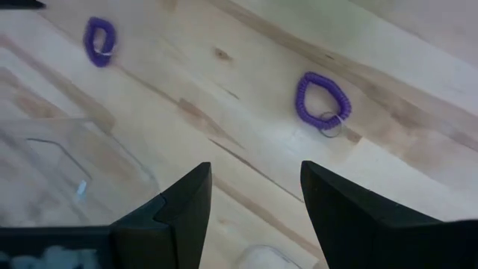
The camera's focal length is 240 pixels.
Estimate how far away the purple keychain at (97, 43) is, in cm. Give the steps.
Real size ≈ 4.9 cm
Edge pixels: (92, 61), (105, 20)
Size in pixels = √((105 - 92)² + (61 - 20)²) = 43 px
Distance = focal length · real size / size in pixels = 240 · 4.9 / 43 = 27.3 cm
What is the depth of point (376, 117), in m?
0.213
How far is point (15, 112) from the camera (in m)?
0.355
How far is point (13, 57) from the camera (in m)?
0.333
